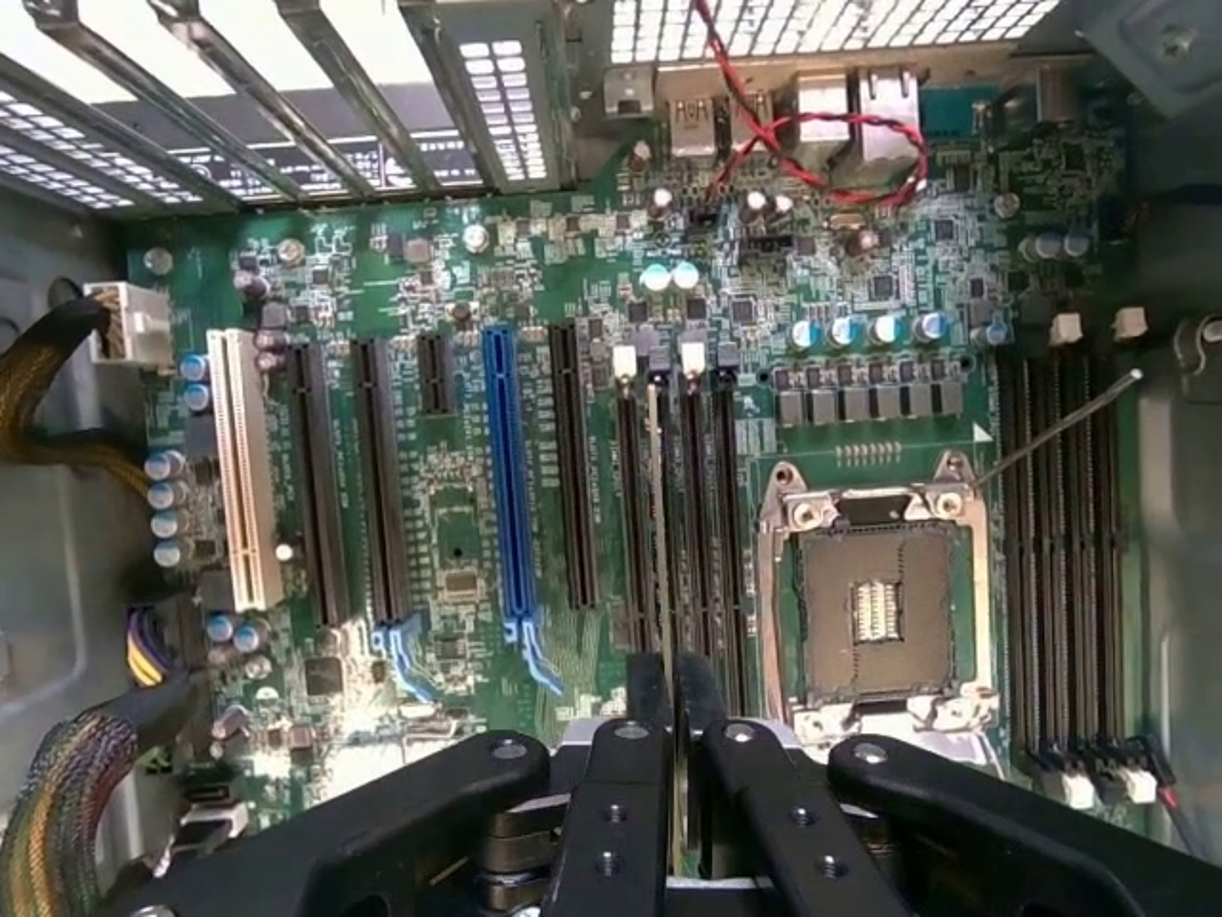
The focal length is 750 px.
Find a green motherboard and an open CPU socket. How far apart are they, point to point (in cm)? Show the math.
Green motherboard: pixel (459, 629), depth ~ 24.8 cm
Open CPU socket: pixel (877, 614), depth ~ 24.8 cm
Offset across the image ~ 13.8 cm
Depth offset = 24.8 - 24.8 = 0.0 cm
Distance = sqrt(offset across the image**2 + depth offset**2) = sqrt(13.8**2 + 0.0**2) = 13.8 cm
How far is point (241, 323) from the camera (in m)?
0.24
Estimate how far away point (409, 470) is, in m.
0.24
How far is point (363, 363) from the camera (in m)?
0.23
